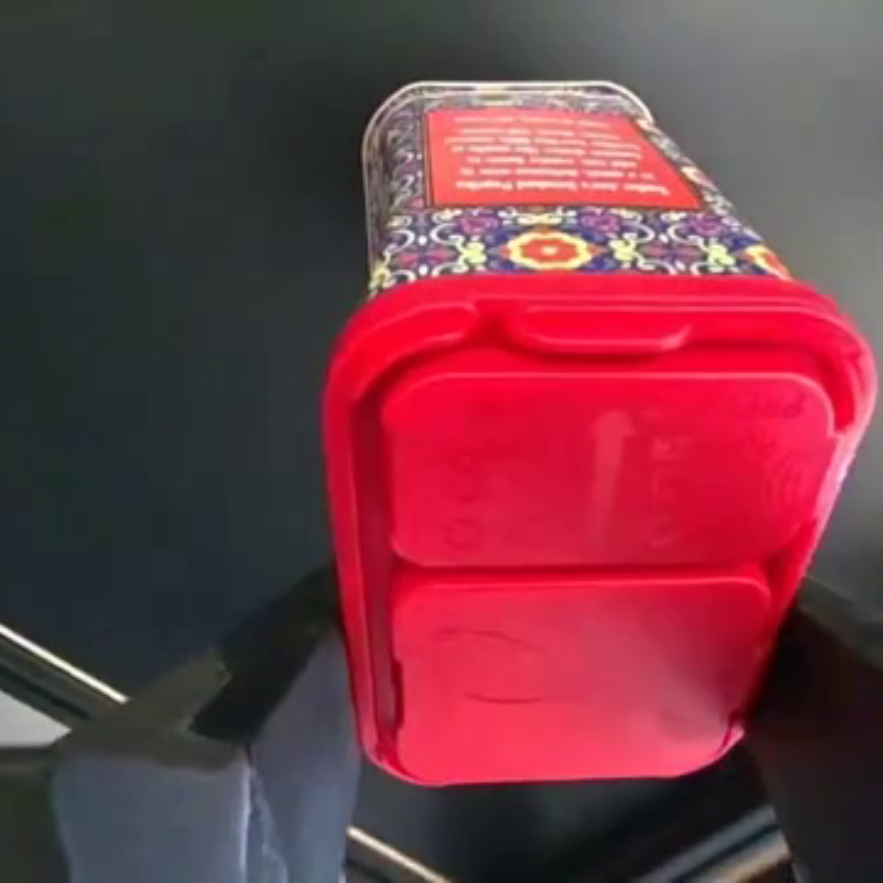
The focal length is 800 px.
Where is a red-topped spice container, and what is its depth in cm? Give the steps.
Position in the image: (592, 491)
Edges: (324, 434), (864, 434)
Apparent size = 864 - 324 = 540 px
Physical size ≈ 5.0 cm
Depth = focal length × physical size / apparent size = 800 × 5.0 / 540 = 7.4 cm
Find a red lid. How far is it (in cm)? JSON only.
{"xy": [374, 611], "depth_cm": 8.3}
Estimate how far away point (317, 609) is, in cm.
8.5
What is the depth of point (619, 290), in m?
0.070
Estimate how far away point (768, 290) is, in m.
0.071
